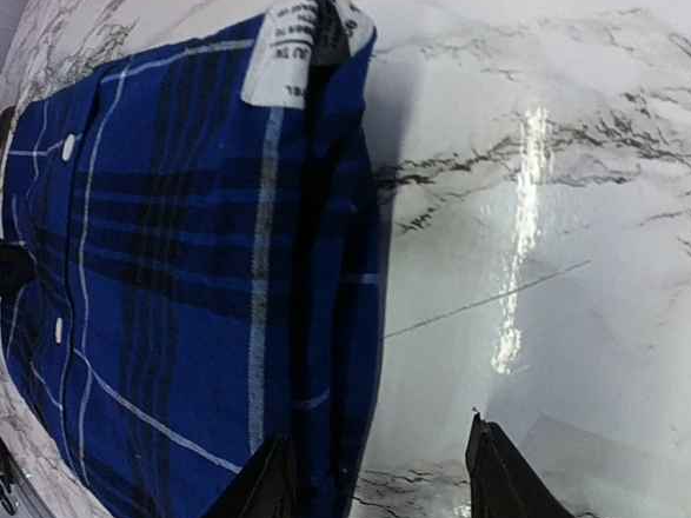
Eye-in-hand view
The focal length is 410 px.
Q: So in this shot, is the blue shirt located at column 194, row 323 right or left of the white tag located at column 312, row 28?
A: left
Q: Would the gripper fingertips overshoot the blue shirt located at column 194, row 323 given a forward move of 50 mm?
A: yes
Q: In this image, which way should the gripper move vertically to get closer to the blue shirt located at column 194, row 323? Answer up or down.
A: up
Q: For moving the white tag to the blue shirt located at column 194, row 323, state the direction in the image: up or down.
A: down
